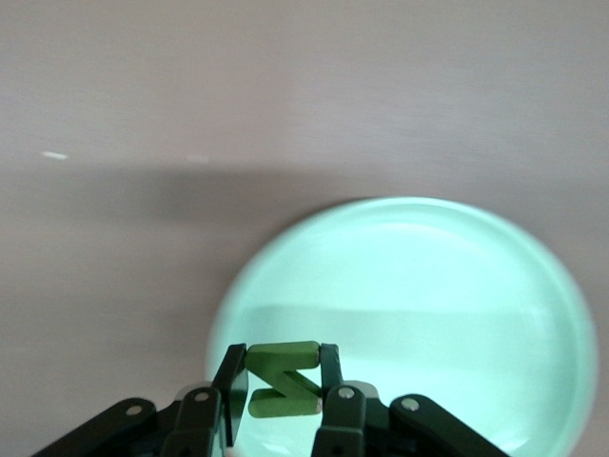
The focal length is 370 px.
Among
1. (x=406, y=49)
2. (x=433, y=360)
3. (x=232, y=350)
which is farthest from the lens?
(x=433, y=360)

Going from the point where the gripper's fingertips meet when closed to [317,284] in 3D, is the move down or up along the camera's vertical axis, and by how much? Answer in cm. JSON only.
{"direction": "up", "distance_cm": 3.0}

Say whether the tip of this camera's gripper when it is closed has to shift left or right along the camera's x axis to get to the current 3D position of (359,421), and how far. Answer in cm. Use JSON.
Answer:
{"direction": "right", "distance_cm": 2.5}

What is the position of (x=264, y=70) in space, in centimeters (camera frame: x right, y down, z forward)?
(-2.2, -8.4, 19.3)

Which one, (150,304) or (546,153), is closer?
(546,153)

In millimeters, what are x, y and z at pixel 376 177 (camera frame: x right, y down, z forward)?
(38, -28, 200)

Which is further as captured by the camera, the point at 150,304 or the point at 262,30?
the point at 150,304

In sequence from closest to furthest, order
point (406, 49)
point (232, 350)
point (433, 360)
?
point (232, 350) < point (406, 49) < point (433, 360)

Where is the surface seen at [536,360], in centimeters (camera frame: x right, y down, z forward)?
(12.7, 7.2, 20.2)

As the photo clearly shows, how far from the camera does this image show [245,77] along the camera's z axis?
0.635ft

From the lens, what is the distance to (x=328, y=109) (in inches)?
7.67

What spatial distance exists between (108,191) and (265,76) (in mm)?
109

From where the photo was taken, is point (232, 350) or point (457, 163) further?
point (457, 163)

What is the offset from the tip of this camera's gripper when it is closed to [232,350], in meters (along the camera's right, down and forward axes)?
(-0.020, -0.010, -0.013)

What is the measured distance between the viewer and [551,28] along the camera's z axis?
18.4 cm

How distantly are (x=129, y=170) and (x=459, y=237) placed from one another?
0.183m

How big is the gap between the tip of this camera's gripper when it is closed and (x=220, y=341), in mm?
47

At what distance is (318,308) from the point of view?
20.8 centimetres

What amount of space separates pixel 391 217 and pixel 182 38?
0.473 feet

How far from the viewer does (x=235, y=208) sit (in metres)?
0.205

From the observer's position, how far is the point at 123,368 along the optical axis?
225 millimetres

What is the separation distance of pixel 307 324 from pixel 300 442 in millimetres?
76

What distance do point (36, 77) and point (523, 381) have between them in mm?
317

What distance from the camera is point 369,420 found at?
0.108 metres

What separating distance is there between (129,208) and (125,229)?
1.3 cm

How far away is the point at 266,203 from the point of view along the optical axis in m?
0.204

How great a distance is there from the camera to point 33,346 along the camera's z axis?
0.225m
